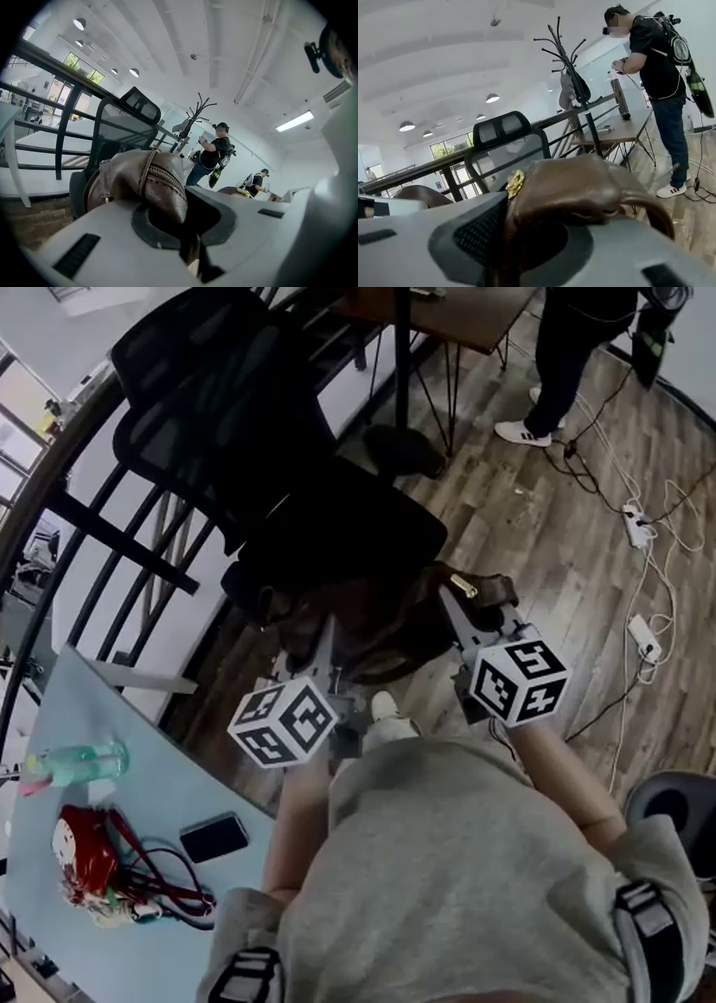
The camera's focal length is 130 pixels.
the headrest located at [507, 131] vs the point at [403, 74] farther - the point at [403, 74]
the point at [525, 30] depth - 2.85 metres
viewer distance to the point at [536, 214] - 0.08 metres
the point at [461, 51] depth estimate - 2.66 metres
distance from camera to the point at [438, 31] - 1.76 metres
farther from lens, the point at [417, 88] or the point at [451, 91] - the point at [451, 91]
